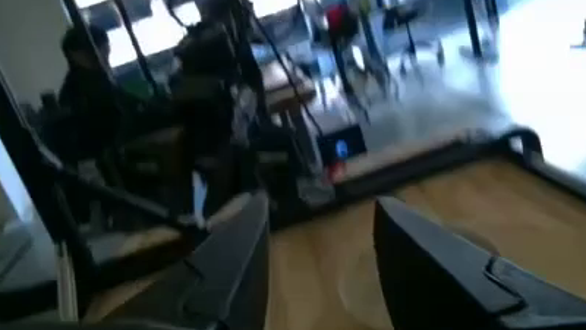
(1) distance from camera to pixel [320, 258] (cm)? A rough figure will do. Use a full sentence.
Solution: Measured from the camera, pixel [320, 258] is 70 centimeters away.
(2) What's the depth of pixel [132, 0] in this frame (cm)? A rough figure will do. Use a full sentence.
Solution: Relative to the camera, pixel [132, 0] sits at a depth of 366 centimeters.
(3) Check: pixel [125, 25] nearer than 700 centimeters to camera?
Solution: yes
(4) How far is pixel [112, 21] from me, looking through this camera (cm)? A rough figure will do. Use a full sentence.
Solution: Pixel [112, 21] is at a depth of 353 centimeters.
